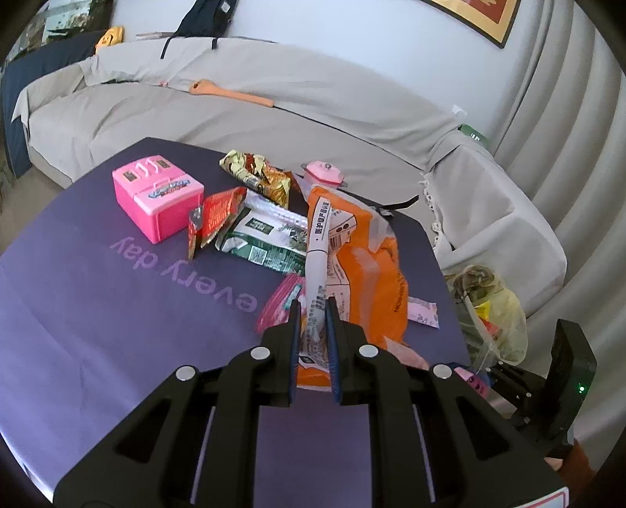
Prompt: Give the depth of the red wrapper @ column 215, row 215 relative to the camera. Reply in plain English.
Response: The range from the camera to the red wrapper @ column 215, row 215 is 22.1 cm.

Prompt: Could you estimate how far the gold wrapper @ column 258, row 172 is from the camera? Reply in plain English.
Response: In this image, the depth of the gold wrapper @ column 258, row 172 is roughly 32.8 cm.

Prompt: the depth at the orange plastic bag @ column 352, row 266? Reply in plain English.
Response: As far as I can tell, the orange plastic bag @ column 352, row 266 is 14.7 cm from the camera.

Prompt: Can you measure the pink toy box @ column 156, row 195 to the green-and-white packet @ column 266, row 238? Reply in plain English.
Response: Taking depth into account, the pink toy box @ column 156, row 195 and the green-and-white packet @ column 266, row 238 are 12.3 cm apart.

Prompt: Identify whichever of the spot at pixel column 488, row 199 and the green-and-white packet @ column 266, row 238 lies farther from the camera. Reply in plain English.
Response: Out of the spot at pixel column 488, row 199 and the green-and-white packet @ column 266, row 238, the one further from the camera is the spot at pixel column 488, row 199.

